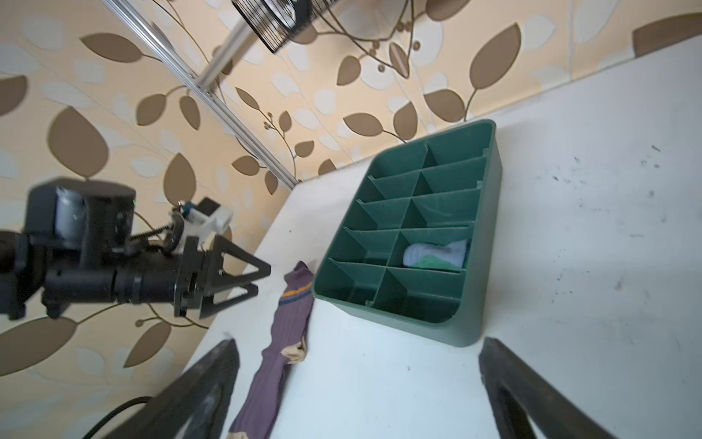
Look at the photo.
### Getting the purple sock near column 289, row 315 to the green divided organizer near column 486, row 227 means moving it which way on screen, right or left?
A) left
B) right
B

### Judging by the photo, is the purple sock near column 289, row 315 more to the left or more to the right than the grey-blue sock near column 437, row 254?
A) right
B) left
B

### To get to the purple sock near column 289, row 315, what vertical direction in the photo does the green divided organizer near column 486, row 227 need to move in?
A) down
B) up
A

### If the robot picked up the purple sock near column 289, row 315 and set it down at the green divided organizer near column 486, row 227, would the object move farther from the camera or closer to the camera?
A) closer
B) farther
A

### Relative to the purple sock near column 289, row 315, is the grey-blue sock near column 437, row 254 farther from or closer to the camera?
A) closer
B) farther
A

